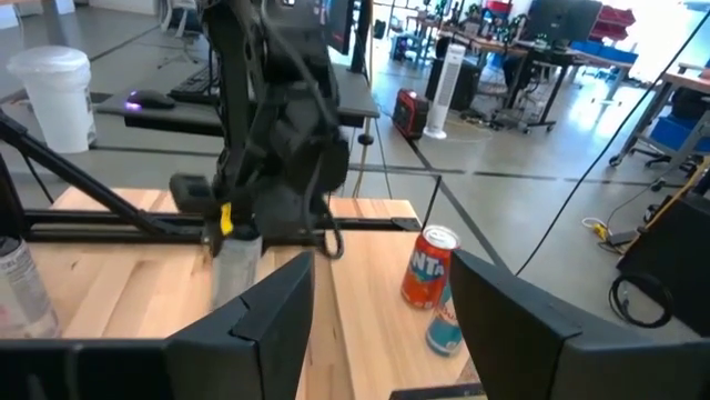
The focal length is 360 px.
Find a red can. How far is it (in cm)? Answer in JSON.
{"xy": [437, 242], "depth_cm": 50.4}
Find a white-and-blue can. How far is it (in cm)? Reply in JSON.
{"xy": [445, 338], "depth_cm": 47.1}
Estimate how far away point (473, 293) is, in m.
0.09
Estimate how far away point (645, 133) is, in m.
3.81
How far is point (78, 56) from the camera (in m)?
2.32
